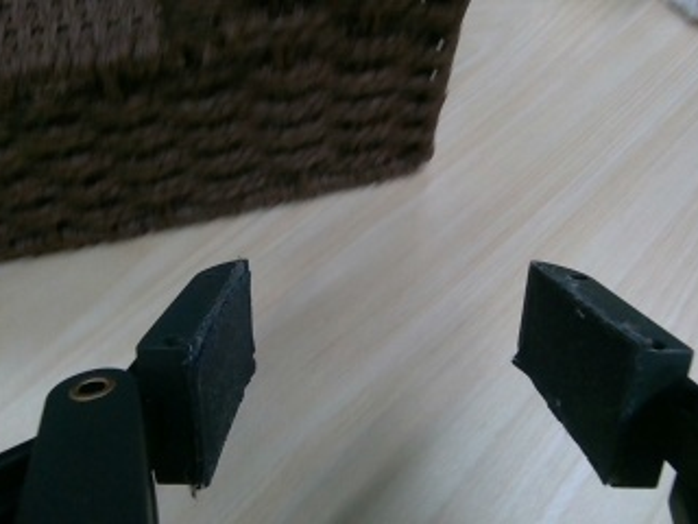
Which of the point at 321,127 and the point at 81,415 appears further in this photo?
the point at 321,127

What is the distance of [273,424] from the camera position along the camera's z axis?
0.488 ft

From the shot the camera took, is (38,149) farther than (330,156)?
No

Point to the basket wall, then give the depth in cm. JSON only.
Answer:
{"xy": [155, 132], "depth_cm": 15.1}

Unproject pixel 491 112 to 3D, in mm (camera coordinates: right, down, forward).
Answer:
(69, -72, 227)

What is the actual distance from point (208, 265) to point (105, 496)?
134mm

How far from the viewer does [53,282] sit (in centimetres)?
17.2

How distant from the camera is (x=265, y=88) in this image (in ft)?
0.497

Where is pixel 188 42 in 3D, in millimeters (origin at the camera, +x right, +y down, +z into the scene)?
(-45, -62, 133)

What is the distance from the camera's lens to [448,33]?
0.156 meters

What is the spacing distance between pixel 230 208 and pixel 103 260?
0.168 ft

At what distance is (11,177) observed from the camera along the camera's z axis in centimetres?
14.8

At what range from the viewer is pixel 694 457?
0.065m

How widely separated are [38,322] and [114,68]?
0.303 feet

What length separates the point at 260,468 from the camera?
0.142 m

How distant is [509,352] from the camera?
163 millimetres

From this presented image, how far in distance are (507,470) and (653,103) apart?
198 millimetres
